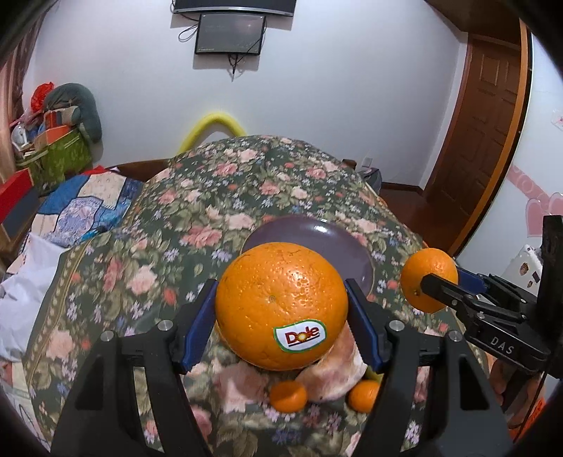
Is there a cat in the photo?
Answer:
No, there is no cat in view.
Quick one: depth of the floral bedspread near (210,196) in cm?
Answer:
40.9
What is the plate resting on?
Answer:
The plate is on the floral cloth.
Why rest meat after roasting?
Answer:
To keep it juicy.
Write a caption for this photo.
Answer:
A gripper reaches toward oranges in a room with a floral-covered bed.
